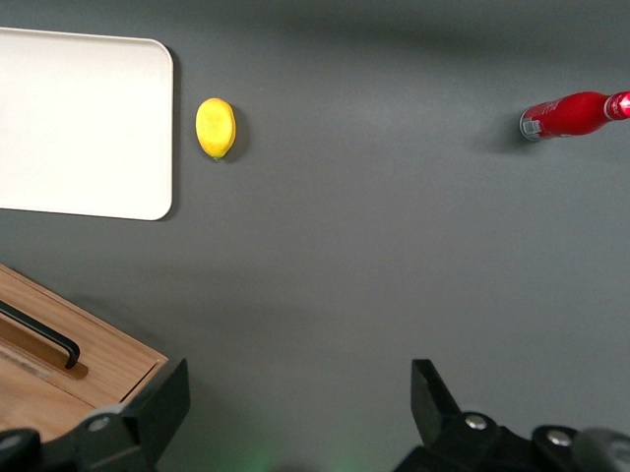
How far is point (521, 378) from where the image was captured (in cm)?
65.4

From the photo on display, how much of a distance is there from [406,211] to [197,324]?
1.298 ft

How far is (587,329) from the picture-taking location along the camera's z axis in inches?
25.08

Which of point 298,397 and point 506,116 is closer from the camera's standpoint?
point 506,116

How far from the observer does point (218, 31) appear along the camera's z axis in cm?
56.0

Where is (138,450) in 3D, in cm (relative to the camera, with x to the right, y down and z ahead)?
(-5.0, 5.9, 10.3)

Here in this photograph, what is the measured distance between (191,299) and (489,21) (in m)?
0.634

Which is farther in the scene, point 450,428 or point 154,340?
point 154,340

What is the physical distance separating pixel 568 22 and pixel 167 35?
59.2 cm

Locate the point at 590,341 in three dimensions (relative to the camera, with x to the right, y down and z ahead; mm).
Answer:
(461, 180, 641)

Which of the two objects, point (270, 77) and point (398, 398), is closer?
point (270, 77)

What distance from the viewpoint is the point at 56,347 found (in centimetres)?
53.4

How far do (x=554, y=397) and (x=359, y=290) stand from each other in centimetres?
39.9

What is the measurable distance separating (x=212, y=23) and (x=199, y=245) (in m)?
0.339

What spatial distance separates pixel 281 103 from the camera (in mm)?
577

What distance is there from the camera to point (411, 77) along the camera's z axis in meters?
0.568

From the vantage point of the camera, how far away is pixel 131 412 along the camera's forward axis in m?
0.108

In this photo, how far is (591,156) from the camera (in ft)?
1.921

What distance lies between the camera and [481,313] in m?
0.633

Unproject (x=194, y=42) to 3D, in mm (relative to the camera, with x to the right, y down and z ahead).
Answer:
(-187, -290, 563)

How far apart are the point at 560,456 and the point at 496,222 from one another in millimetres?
576
